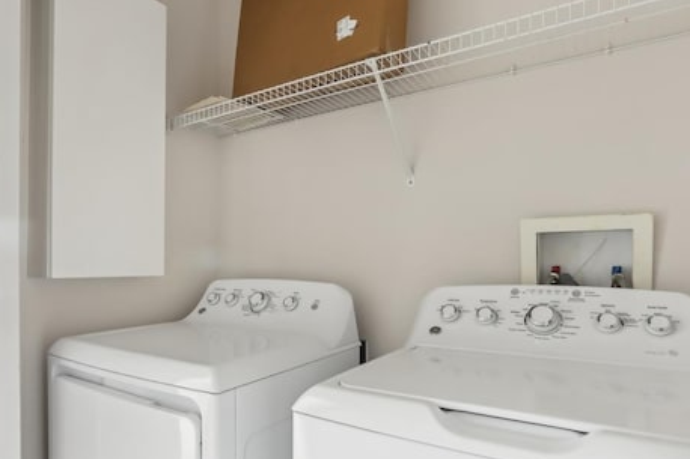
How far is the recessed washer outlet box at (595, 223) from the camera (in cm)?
120.6
